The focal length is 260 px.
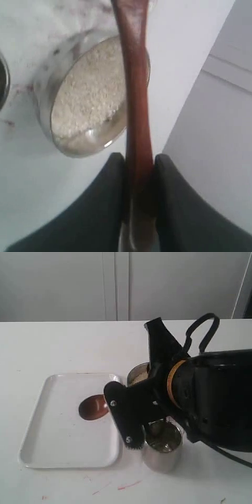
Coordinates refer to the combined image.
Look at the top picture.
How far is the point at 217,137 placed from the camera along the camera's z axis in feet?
3.119

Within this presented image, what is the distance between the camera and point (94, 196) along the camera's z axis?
8.4 centimetres

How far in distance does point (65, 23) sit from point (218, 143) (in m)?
0.809

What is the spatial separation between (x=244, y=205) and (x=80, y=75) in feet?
2.939

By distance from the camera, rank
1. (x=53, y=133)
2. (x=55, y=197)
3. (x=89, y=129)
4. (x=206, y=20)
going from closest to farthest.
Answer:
(x=53, y=133), (x=89, y=129), (x=55, y=197), (x=206, y=20)

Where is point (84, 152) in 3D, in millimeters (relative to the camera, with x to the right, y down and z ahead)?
(-47, 30, 304)

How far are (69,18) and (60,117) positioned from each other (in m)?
0.107

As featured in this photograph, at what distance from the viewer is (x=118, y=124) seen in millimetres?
333

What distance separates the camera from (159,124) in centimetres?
56.1

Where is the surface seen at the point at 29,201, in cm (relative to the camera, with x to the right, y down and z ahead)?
(-12.9, 10.1, 36.1)

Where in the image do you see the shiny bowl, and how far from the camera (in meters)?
[46,113], 0.233 meters

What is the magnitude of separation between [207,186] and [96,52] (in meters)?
0.875

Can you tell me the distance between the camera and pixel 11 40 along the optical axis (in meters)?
0.244

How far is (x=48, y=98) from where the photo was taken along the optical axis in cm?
22.8

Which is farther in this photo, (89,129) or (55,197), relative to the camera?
(55,197)

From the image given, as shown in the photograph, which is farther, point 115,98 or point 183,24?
point 183,24

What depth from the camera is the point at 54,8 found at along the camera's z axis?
26.0 cm

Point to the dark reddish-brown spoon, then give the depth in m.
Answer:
(136, 94), 0.101 m

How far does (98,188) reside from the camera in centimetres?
9.0
